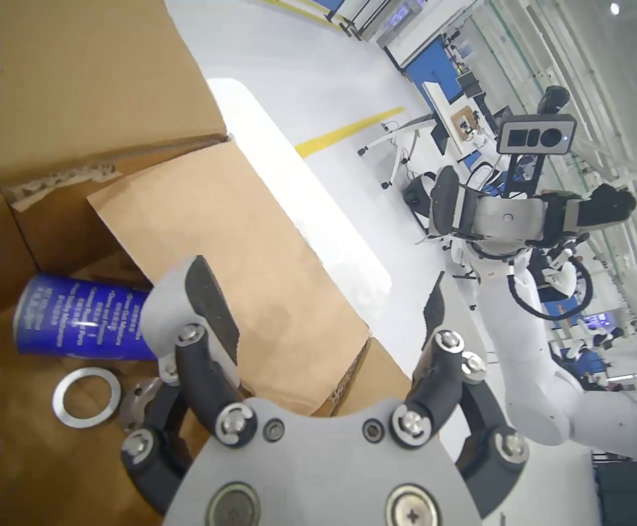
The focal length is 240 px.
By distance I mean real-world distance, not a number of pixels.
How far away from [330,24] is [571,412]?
15.293 feet

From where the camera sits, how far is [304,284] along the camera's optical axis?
21.8cm

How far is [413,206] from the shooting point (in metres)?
2.540

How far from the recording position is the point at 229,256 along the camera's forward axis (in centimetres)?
18.7

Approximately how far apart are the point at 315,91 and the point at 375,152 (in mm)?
850

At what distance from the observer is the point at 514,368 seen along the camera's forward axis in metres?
0.373

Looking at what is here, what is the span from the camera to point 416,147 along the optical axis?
354.9 cm

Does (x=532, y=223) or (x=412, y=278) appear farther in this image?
(x=412, y=278)

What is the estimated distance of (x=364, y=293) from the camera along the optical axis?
0.538m

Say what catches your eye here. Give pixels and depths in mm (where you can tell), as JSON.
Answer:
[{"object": "blue can", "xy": [74, 325], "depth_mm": 167}, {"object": "flat metal ring", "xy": [88, 398]}, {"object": "metal flange", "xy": [140, 401], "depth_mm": 223}]

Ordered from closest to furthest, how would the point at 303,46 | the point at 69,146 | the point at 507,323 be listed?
the point at 69,146, the point at 507,323, the point at 303,46

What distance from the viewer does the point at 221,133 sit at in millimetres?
199

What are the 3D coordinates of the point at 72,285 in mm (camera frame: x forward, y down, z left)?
(177, 18, 200)

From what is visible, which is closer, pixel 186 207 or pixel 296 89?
pixel 186 207

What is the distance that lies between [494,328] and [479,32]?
8468 mm

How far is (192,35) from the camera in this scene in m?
1.363

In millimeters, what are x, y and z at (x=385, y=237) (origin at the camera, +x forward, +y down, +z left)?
(2026, -214, -524)

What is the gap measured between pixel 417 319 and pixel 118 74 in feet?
6.647
